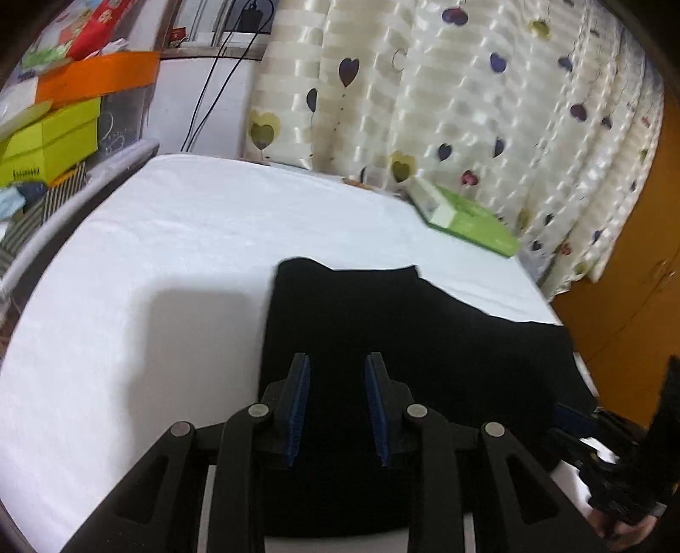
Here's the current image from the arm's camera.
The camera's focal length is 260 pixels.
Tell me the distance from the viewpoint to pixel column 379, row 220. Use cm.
About 36.4 cm from the camera.
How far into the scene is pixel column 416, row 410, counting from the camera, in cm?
It's about 7.7 cm away.
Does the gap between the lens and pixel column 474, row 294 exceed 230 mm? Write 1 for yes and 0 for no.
1
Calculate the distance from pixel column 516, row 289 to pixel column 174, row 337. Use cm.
Close to 49.0 cm.
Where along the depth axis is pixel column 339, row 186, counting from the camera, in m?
That's 0.413 m.
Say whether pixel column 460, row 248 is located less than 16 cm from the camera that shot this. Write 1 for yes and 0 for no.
0
